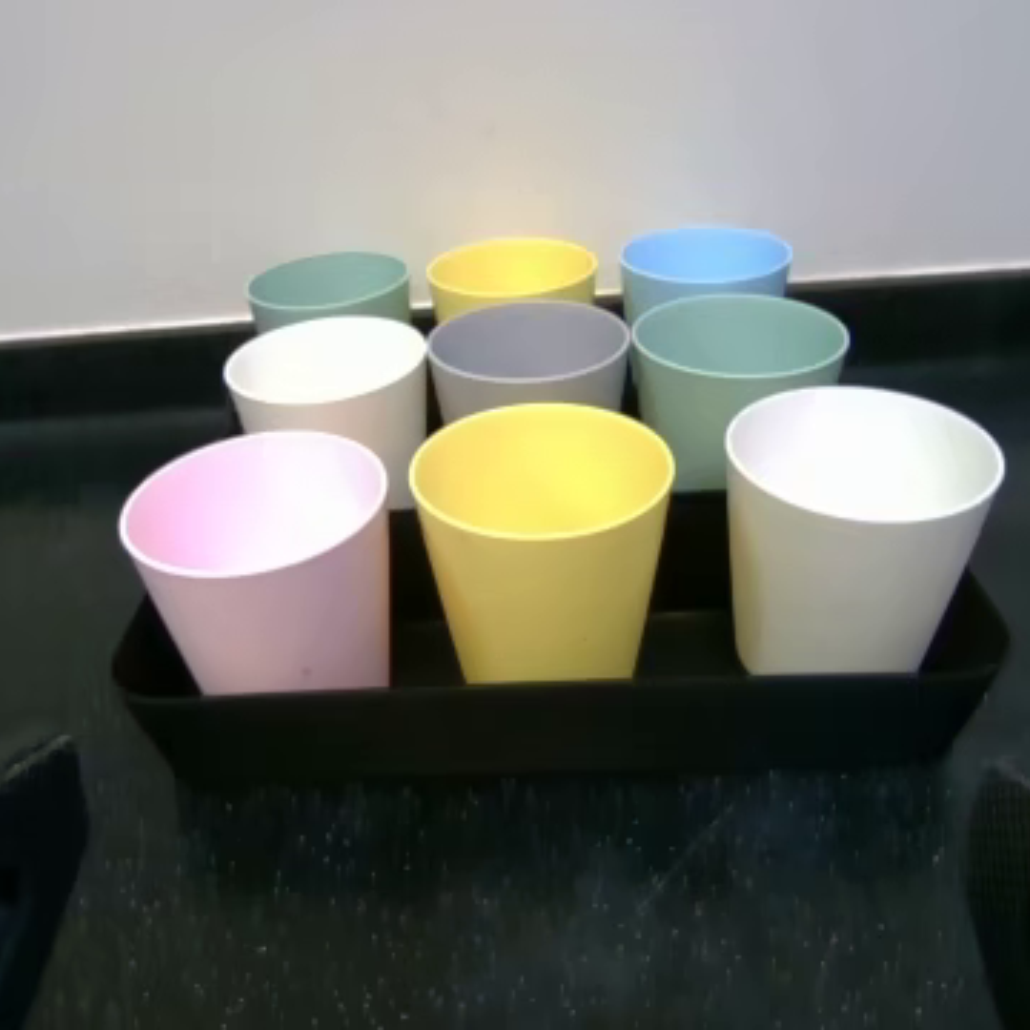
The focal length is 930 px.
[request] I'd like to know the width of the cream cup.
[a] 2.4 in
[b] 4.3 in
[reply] [a]
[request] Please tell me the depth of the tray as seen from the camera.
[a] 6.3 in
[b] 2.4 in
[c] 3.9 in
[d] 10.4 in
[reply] [d]
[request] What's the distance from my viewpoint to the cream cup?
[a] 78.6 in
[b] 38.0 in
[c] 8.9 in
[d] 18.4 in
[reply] [c]
